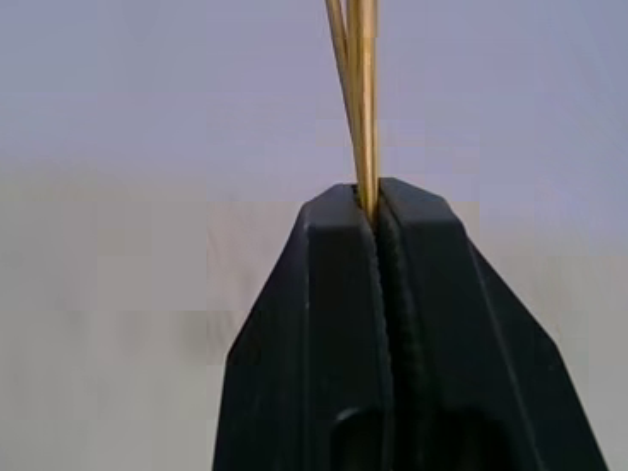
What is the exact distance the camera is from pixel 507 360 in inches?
2.63

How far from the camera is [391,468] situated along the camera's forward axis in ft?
0.219

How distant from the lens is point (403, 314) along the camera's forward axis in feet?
0.228

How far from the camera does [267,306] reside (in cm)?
7.6

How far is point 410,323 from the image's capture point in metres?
0.068

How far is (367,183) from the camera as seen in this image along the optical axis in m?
0.093

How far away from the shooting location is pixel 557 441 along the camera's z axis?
0.205 feet
